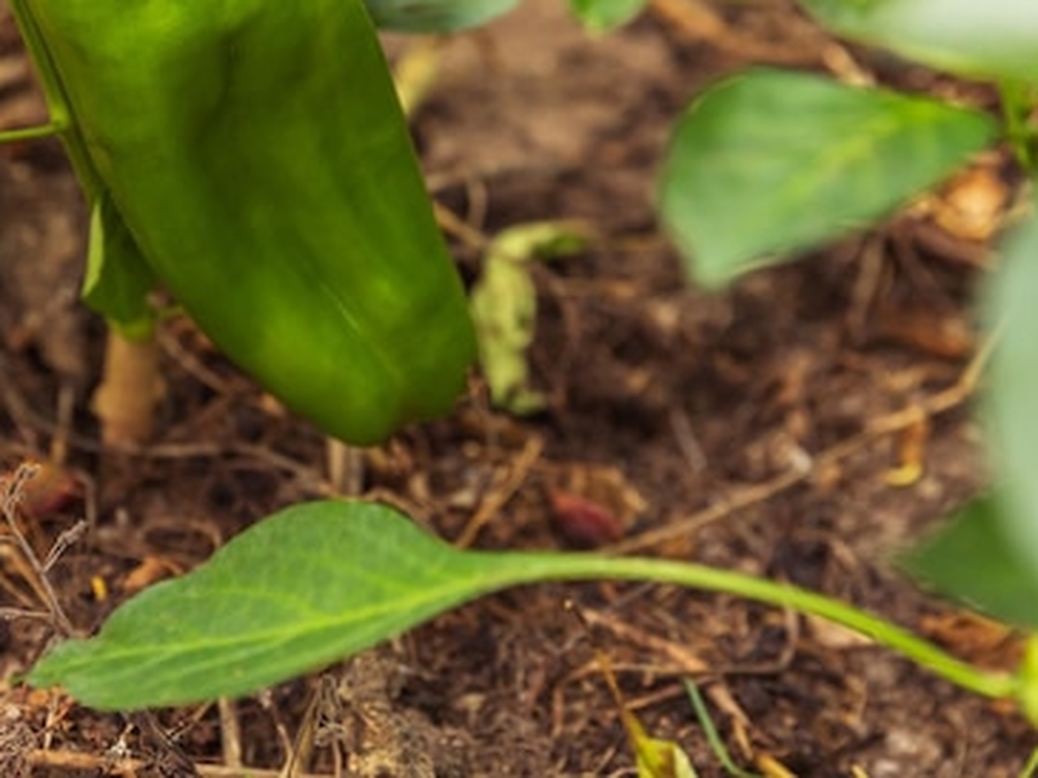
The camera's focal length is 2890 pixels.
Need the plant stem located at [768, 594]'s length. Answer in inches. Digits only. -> 3.5
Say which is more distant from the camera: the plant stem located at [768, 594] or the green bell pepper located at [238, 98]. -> green bell pepper
